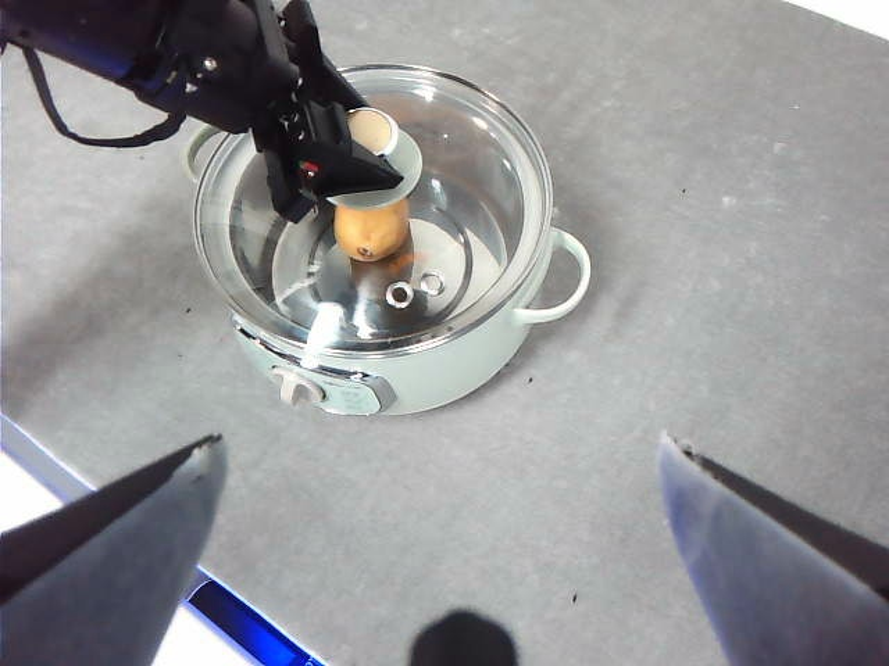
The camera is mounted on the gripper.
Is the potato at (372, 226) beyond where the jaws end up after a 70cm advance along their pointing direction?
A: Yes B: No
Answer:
B
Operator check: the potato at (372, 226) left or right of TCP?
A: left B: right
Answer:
A
